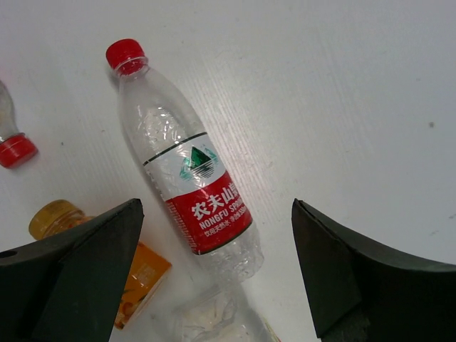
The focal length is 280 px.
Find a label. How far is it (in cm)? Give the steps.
Position in the image: (189, 174)
Endpoints: (173, 146), (228, 242)
Size in the image = sqrt((228 - 173)^2 + (242 - 146)^2) = 111 px
Physical size ≈ 8.9 cm
Depth = focal length * physical size / size in the image = 280 * 8.9 / 111 = 22.5 cm
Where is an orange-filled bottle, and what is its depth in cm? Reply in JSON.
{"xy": [60, 215], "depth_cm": 23.3}
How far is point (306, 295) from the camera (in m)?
0.30
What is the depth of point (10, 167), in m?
0.24
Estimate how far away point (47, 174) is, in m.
0.26
